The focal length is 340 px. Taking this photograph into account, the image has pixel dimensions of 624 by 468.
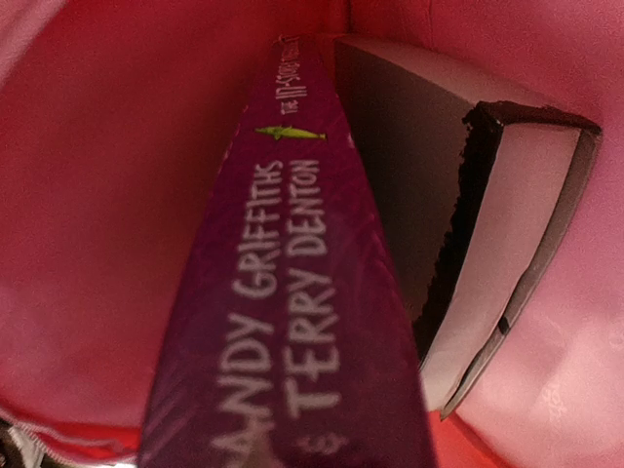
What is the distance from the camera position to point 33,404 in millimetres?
114

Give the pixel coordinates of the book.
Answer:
[292, 322]
